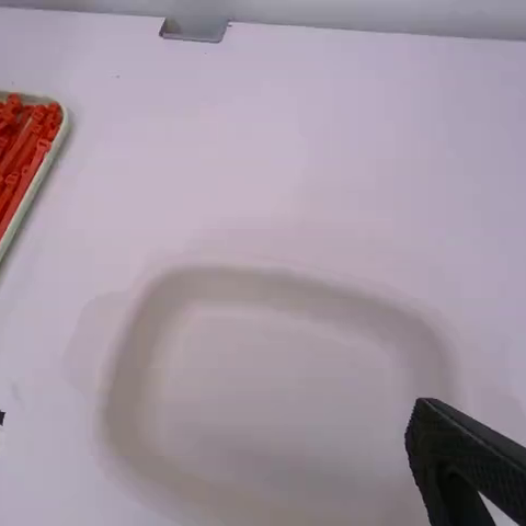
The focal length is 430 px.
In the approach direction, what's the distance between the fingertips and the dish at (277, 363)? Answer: 14.6cm.
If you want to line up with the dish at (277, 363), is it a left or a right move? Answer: Right.
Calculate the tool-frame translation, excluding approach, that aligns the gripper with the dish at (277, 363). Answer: Right by 4.6cm, then down by 9.8cm.
